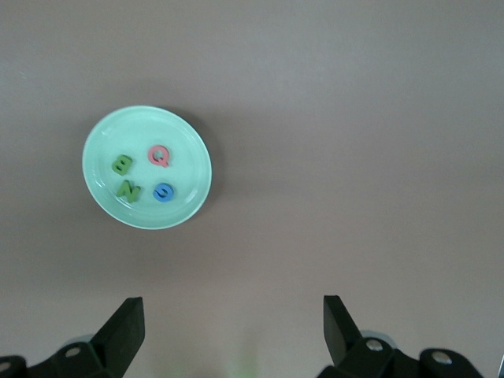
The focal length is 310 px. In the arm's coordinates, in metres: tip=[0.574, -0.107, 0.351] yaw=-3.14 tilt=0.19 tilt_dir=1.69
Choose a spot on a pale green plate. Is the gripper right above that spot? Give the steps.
Pale green plate: pixel (130, 130)
Going straight down, the gripper lands at: (240, 161)
Gap right in the image ≈ -0.171 m
Gap up in the image ≈ 0.054 m
Image right, in the arm's axes = (cos(yaw), sin(yaw)) = (cos(-3.14), sin(-3.14)) = (-1.000, -0.002)
Image up, in the arm's axes = (-sin(yaw), cos(yaw)) = (0.002, -1.000)
Move = gap right × image right + gap up × image up = -0.171 × (-1.000, -0.002) + 0.054 × (0.002, -1.000) = (0.171, -0.054) m
Target = tip + move = (0.574, -0.107) + (0.171, -0.054) = (0.745, -0.161) m
Distance to move = √(0.171² + (-0.054)²) = 0.179 m
Lined up (within 0.02 m)? 0.179 ≥ 0.02, so no
